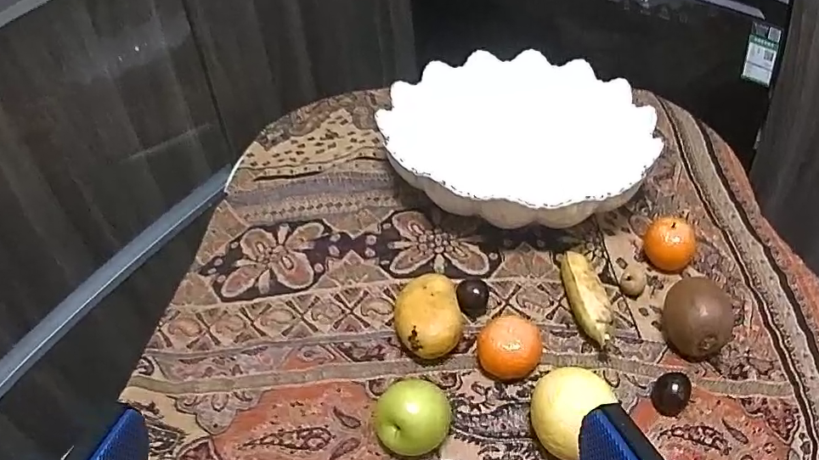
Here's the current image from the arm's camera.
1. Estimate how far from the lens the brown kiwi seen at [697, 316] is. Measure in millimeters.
314
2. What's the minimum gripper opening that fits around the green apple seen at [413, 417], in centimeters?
4.8
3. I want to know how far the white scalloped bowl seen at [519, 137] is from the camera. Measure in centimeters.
55.4
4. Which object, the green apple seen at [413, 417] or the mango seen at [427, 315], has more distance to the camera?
mango
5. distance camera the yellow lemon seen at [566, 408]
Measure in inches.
11.1
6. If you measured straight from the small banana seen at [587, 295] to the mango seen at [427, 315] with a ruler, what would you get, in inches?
4.9
